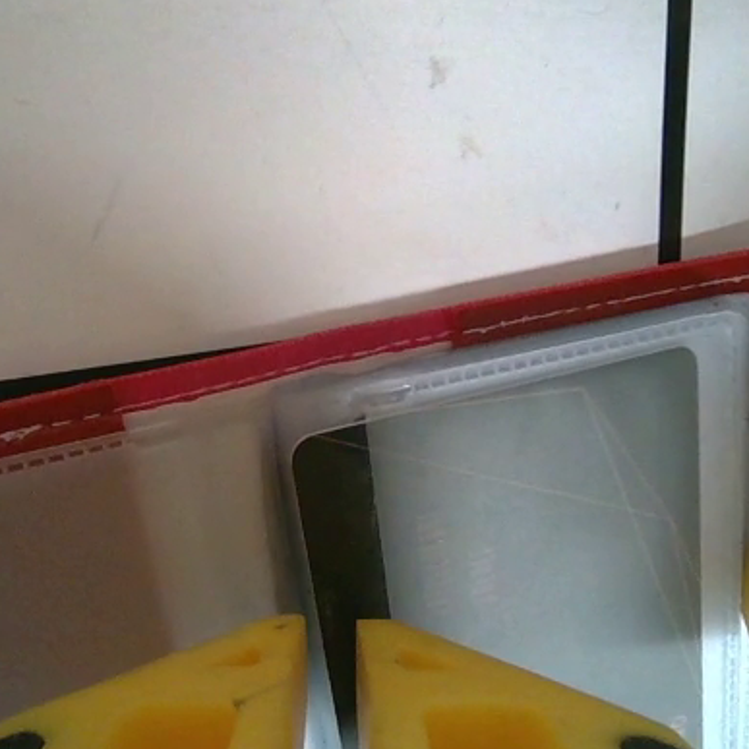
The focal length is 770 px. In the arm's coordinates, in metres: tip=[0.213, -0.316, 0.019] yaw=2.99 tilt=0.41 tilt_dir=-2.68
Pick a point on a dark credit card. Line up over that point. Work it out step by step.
Dark credit card: at (328, 508)
Going straight down, the gripper lands at: (315, 630)
Offset right in the image ≈ 0.002 m
Offset up in the image ≈ 0.016 m
Image right, in the arm's axes = (cos(yaw), sin(yaw)) = (cos(2.99), sin(2.99)) = (-0.989, 0.151)
Image up, in the arm's axes = (-sin(yaw), cos(yaw)) = (-0.151, -0.989)
Move = offset right × image right + offset up × image up = 0.002 × (-0.989, 0.151) + 0.016 × (-0.151, -0.989) = (-0.004, -0.016) m
Target = tip + move = (0.213, -0.316) + (-0.004, -0.016) = (0.209, -0.332) m
Distance to move = √((-0.004)² + (-0.016)²) = 0.016 m
Already lined up (within 0.02 m)? 0.016 < 0.02, so yes
